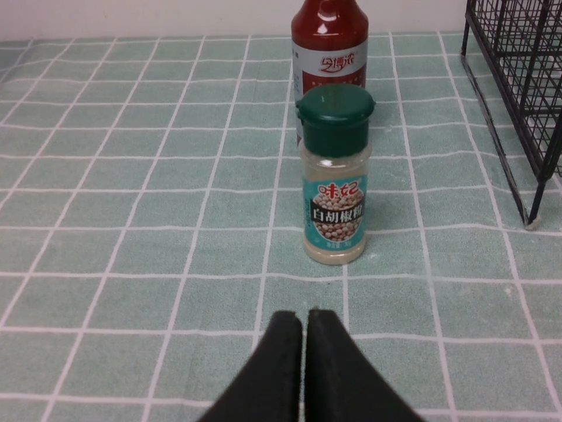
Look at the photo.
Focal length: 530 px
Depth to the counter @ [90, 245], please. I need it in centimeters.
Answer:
34.1 cm
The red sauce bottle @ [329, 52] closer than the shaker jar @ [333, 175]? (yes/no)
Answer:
no
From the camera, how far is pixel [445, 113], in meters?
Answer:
0.427 m
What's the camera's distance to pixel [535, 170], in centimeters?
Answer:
30.1 cm
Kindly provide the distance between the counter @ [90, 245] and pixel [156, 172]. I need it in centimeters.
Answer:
8.0 cm
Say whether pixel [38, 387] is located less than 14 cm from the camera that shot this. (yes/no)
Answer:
no
